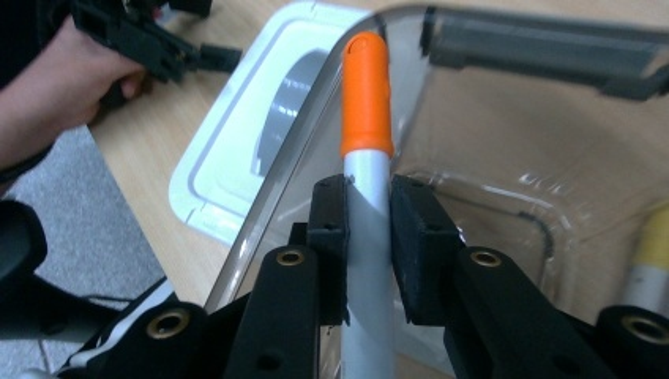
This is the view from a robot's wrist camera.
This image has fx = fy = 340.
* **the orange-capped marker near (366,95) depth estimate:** 107 mm
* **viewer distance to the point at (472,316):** 62 mm
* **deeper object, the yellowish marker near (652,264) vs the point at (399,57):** The yellowish marker near (652,264)
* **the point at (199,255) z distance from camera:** 272 mm
